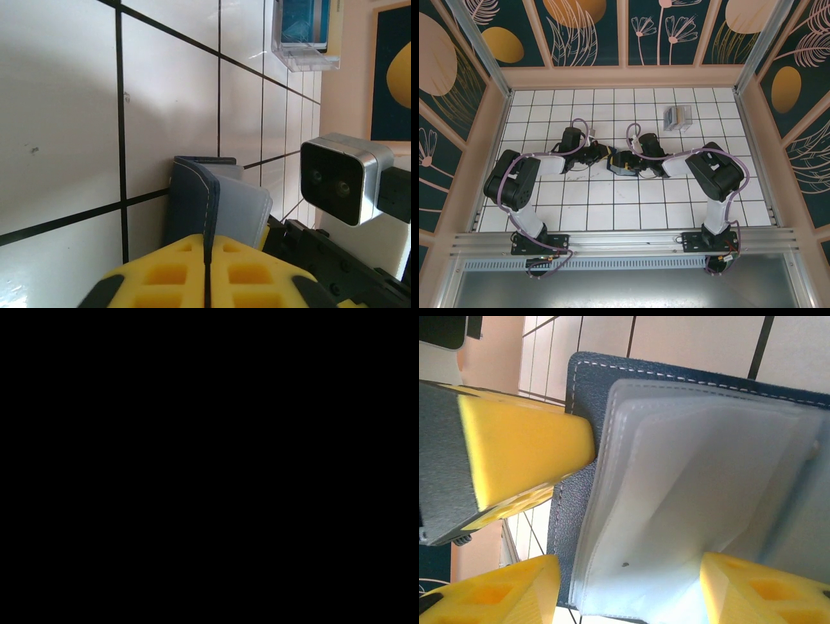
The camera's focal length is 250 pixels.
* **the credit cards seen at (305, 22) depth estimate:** 12 inches
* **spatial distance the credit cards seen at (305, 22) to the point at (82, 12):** 11 inches
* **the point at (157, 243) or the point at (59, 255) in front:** The point at (59, 255)
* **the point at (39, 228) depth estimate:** 4 inches
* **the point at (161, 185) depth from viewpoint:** 6 inches
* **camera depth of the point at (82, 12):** 4 inches
